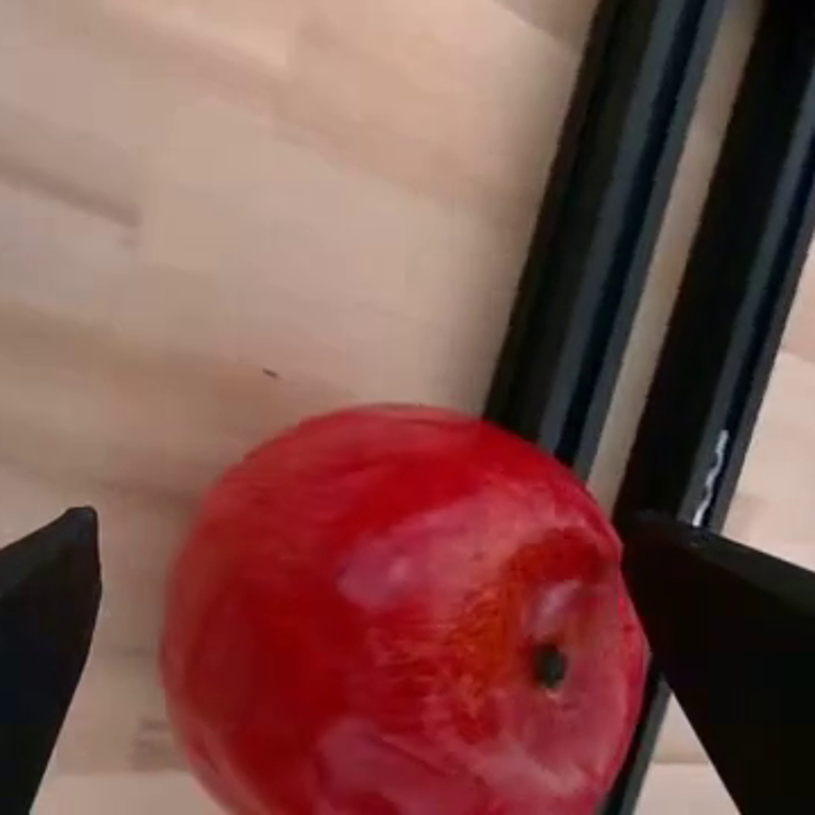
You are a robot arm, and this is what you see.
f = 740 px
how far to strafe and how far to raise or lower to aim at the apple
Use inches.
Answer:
0.1 in right, then 0.3 in down.
